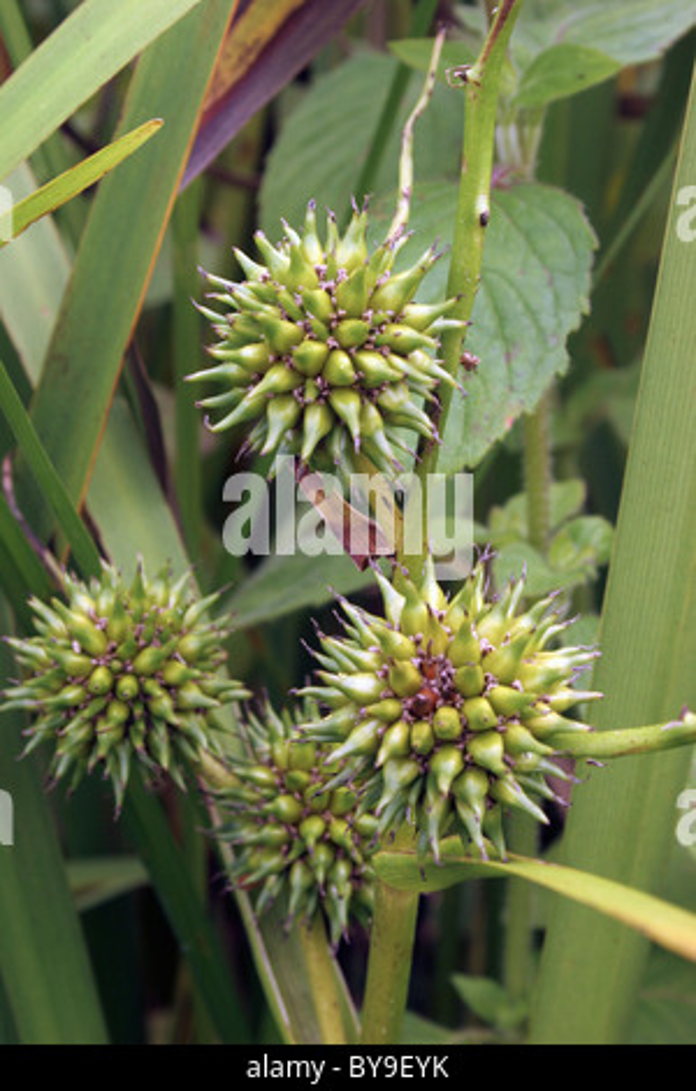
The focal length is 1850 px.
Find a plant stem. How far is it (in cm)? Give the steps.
Position in the image: (518, 822)
Edge pixels: (513, 994), (546, 395)
Apparent size = √((546 − 513)² + (994 − 395)²) = 600 px
Physical size ≈ 6.7 cm
Distance from the camera = focal length × physical size / apparent size = 1850 × 6.7 / 600 = 20.7 cm
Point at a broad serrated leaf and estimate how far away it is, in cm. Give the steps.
Position in the image: (509, 305)
Edge pixels: (472, 467), (525, 184)
Apparent size = √((525 − 472)² + (467 − 184)²) = 288 px
Physical size ≈ 2.9 cm
Distance from the camera = focal length × physical size / apparent size = 1850 × 2.9 / 288 = 18.6 cm
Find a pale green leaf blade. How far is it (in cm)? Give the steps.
Position in the image: (562, 73)
Edge pixels: (516, 94), (609, 56)
Apparent size = √((609 − 516)² + (94 − 56)²) = 100 px
Physical size ≈ 1.0 cm
Distance from the camera = focal length × physical size / apparent size = 1850 × 1.0 / 100 = 18.5 cm
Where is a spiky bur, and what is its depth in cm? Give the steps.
Position in the image: (448, 706)
Edge pixels: (437, 857), (481, 562)
Apparent size = √((481 − 437)² + (857 − 562)²) = 298 px
Physical size ≈ 2.3 cm
Distance from the camera = focal length × physical size / apparent size = 1850 × 2.3 / 298 = 14.3 cm
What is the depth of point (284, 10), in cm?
20.1
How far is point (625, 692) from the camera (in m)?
0.166
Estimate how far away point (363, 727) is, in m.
0.141
